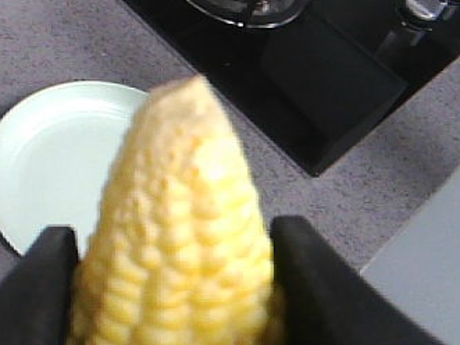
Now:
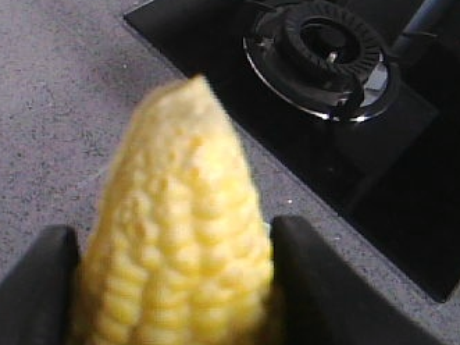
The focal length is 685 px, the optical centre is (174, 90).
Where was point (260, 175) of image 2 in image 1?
[162, 67]
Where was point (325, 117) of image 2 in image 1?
[237, 25]
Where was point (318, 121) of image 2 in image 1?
[230, 29]
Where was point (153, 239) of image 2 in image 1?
moved
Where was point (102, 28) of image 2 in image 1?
out of view
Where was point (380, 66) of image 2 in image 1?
out of view
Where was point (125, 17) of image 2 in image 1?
out of view
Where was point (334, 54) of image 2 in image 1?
out of view
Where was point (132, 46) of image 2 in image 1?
out of view
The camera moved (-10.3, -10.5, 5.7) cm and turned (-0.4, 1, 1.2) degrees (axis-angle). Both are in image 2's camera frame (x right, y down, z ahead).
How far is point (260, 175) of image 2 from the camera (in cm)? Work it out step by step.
Match in image 1: (162, 67)
Lens distortion: small
Corrected for the turn = (162, 67) rotated by (0.4, -1, -1.2) degrees = (150, 63)
Disparity in y = 63 - 175 = -112 px
Pixels from centre = 63 - 90 = -27 px
Depth = (focal length · move down - pixels from centre · move ahead) / disparity = (685 · (-10.5) - (-27) · 5.7) / (-112) = (-7192.5 - (-153.9)) / (-112) = -7038.6 / (-112) = 62.8 cm
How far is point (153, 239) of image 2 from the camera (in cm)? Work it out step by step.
Match in image 1: it moved, so can't triangulate
Depth ≈ 9.9 cm
